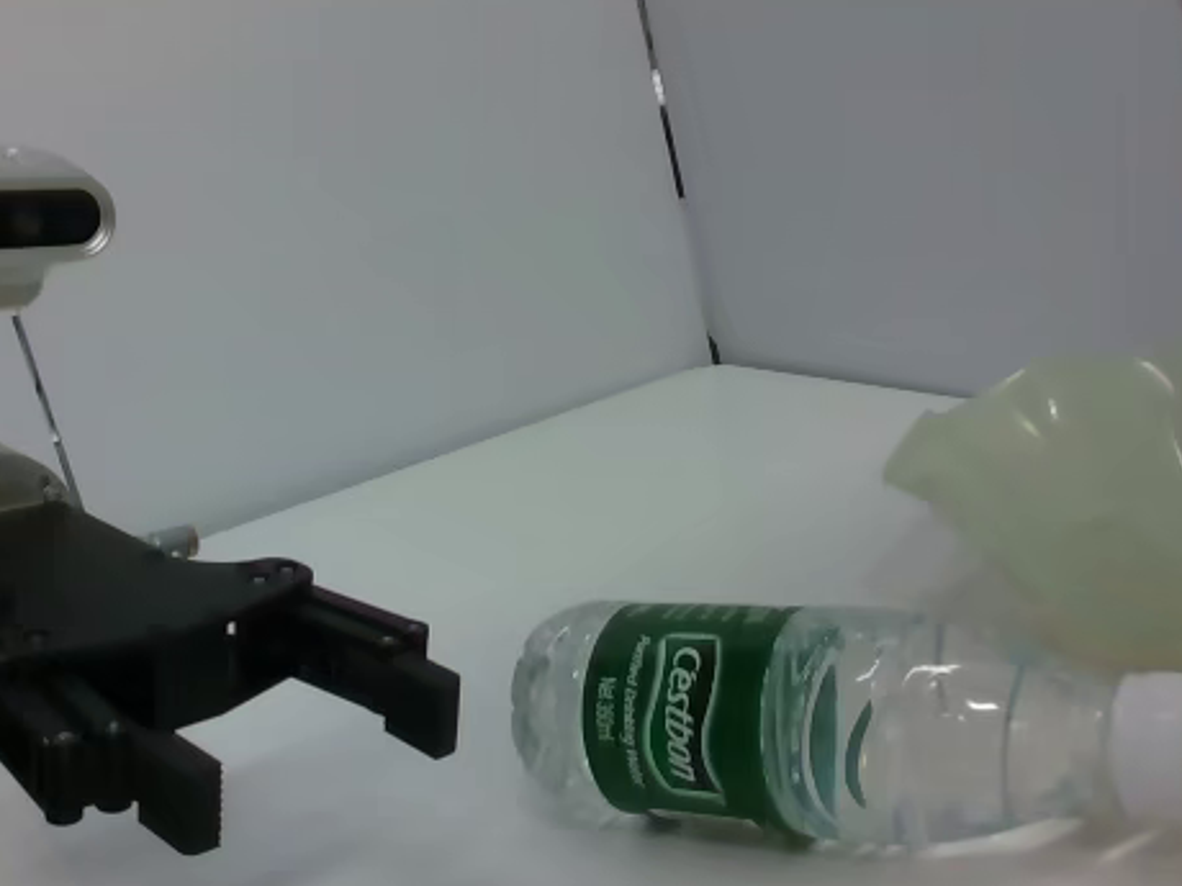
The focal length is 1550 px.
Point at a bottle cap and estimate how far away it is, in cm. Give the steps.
Location: (1162, 728)
Opposite edges: (1164, 674), (1164, 823)
Apparent span = 823 - 674 = 149 px
True span ≈ 3.4 cm
Distance from the camera = focal length · true span / apparent span = 1550 · 3.4 / 149 = 35.4 cm
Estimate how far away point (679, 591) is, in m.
0.617
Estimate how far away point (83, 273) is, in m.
0.840
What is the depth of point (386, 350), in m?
0.909
